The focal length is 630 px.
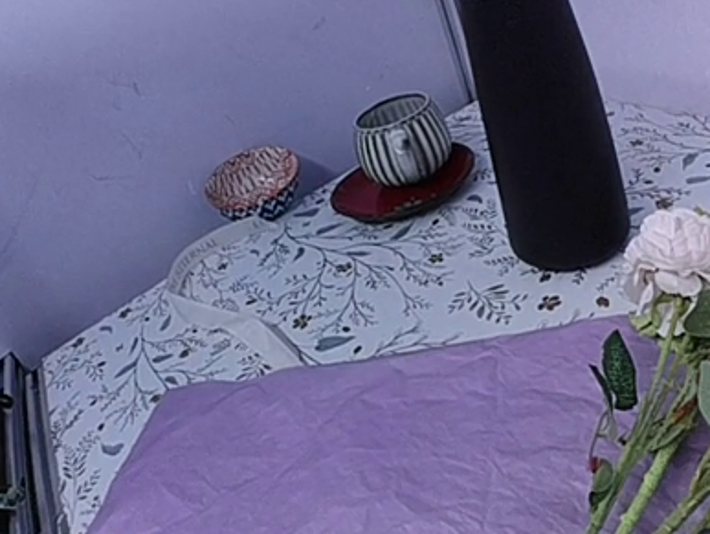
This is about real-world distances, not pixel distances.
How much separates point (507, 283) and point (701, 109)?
1.074 feet

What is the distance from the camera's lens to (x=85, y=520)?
40.6cm

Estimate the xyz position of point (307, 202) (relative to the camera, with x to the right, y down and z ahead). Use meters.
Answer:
(-0.056, -0.075, 0.732)

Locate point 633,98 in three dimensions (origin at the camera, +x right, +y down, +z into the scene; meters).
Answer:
(0.320, -0.196, 0.654)

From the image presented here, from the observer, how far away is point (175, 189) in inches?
29.02

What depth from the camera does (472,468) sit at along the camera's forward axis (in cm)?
33.5

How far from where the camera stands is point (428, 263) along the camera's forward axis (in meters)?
0.531

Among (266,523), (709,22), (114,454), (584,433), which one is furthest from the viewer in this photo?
(709,22)

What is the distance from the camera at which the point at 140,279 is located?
74.7 centimetres

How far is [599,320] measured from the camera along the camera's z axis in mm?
394

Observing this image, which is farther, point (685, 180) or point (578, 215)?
point (685, 180)

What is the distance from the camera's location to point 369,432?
387 mm

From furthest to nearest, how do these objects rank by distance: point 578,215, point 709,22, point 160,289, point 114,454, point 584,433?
point 160,289, point 709,22, point 114,454, point 578,215, point 584,433

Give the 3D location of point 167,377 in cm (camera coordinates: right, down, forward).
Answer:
(-16.4, 9.6, 52.5)

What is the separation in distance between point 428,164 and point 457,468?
1.147 ft

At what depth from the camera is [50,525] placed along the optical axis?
41.2 cm

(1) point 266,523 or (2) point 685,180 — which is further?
(2) point 685,180

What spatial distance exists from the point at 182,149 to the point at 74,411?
34.1 centimetres

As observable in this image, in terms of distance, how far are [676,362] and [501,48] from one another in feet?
0.723

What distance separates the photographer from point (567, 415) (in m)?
0.340

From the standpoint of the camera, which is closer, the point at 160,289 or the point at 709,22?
the point at 709,22

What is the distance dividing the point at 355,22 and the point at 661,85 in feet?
1.301

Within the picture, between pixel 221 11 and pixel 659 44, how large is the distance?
50.2 cm
